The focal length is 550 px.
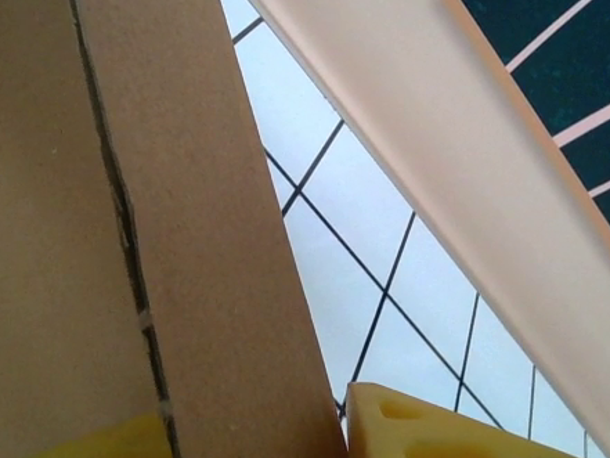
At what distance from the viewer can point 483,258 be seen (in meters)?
0.517

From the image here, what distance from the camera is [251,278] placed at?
0.079 meters

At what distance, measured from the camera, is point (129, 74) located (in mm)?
73

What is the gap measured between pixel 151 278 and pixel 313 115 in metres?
0.352

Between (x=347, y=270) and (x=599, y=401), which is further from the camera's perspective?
(x=599, y=401)

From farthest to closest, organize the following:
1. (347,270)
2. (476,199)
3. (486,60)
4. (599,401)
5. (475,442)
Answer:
1. (599,401)
2. (476,199)
3. (486,60)
4. (347,270)
5. (475,442)

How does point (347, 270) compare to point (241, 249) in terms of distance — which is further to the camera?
point (347, 270)

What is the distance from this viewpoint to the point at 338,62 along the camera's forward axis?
17.51 inches

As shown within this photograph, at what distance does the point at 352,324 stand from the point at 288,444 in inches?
11.27

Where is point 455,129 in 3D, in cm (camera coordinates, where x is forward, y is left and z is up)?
(44.9, -12.3, 8.1)

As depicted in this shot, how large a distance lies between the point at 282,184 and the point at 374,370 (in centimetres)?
13.3

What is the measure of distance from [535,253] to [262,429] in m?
0.475

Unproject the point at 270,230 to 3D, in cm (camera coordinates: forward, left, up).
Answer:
(8.5, 0.5, 0.0)

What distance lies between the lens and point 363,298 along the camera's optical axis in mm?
375

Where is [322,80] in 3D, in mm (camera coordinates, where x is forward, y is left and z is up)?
(449, -15, 122)

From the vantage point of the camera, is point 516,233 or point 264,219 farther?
point 516,233

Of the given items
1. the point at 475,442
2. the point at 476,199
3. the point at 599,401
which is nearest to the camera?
the point at 475,442

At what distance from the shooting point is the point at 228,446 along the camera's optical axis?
0.067 meters

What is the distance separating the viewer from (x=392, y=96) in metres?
0.449

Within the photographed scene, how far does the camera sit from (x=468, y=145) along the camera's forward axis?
1.491ft

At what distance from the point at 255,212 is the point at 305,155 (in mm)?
303

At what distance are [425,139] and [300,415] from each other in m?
0.411

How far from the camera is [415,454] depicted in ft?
0.233
